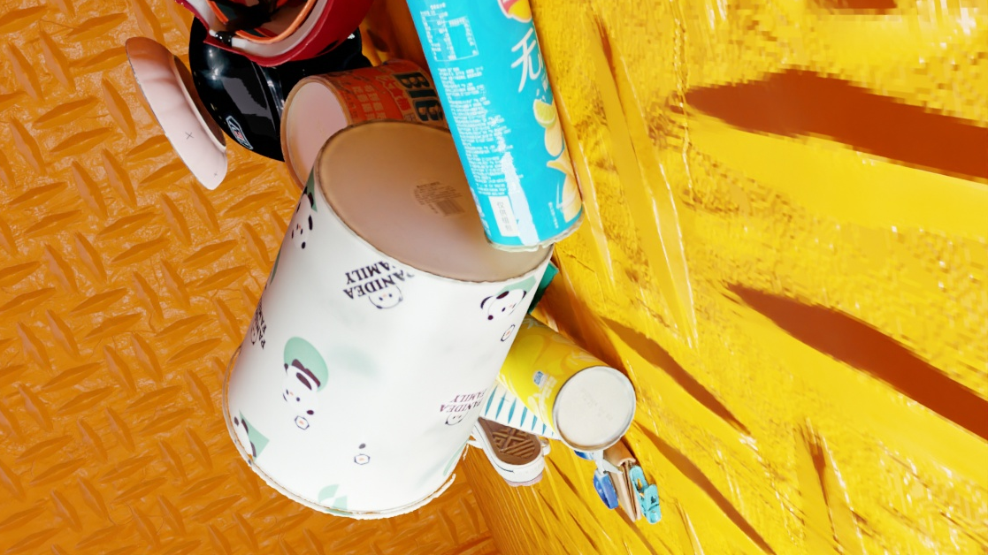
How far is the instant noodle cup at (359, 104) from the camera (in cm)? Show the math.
Edges: (280, 141), (432, 80)
Actual span ~ 16.4 cm
Apparent span = sqrt((432 - 280)**2 + (141 - 80)**2) = 164 px
Focal length ~ 810 px
Depth = focal length * actual span / apparent span = 810 * 16.4 / 164 = 81.0 cm
